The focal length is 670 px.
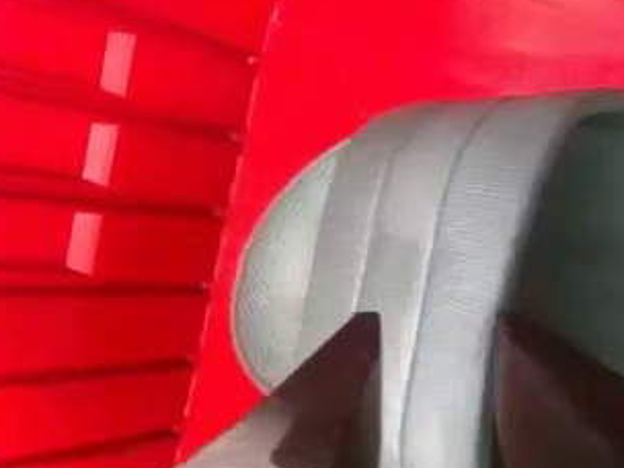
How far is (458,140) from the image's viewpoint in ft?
0.414

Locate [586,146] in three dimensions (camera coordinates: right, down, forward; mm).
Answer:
(58, -18, 136)

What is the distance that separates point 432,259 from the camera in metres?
0.124

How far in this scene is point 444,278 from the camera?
0.397 feet

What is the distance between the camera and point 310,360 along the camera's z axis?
0.085 meters

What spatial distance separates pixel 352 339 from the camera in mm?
91

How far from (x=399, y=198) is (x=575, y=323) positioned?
0.154 ft

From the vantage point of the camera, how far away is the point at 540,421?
0.079 m

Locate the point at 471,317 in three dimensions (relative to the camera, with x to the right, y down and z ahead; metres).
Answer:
(0.028, 0.015, 0.116)

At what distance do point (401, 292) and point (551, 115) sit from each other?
43 millimetres

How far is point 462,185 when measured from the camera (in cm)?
12.2

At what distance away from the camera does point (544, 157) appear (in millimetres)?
114

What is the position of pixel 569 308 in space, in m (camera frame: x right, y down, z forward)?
(0.055, 0.016, 0.138)

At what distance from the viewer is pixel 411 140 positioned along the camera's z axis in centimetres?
13.5
